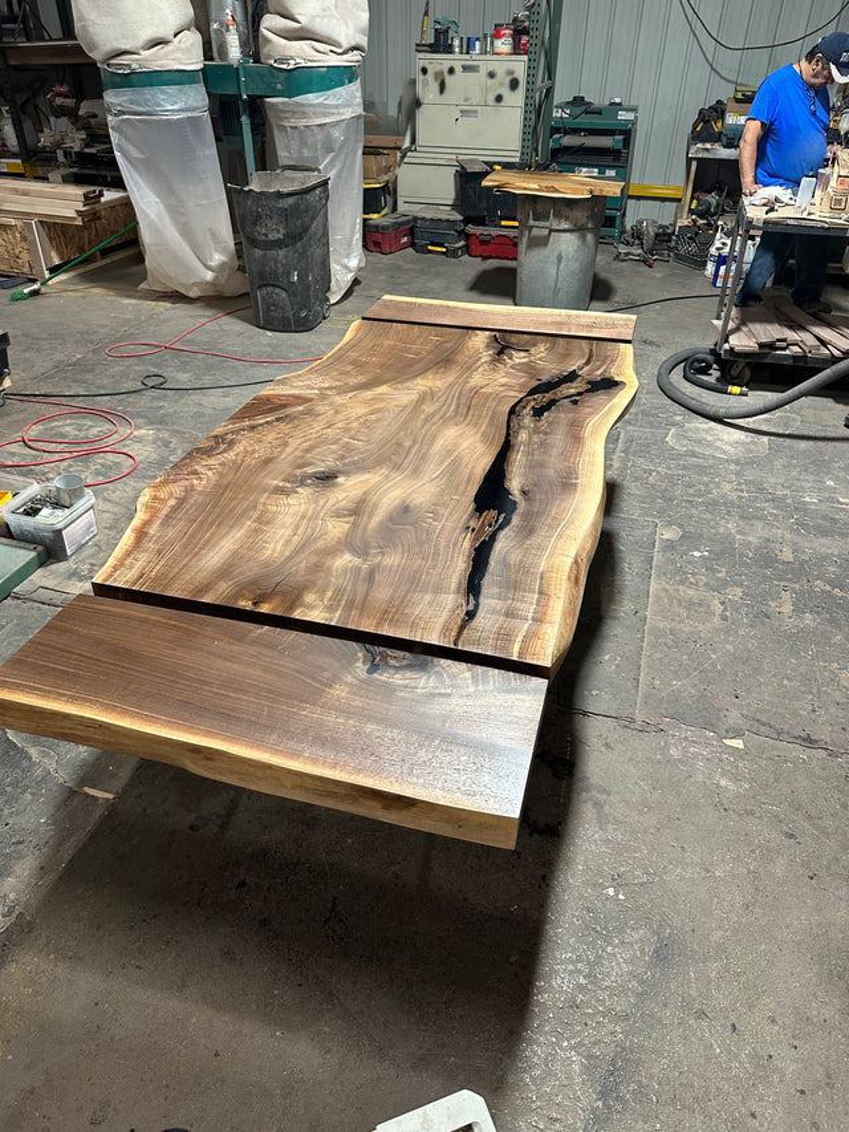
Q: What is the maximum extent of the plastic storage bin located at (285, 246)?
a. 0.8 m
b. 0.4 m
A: a
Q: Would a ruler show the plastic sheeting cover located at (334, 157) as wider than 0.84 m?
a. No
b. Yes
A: a
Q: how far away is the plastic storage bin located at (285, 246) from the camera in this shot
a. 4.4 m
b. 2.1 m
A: a
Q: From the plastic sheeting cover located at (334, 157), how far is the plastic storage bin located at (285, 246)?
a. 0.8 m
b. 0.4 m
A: a
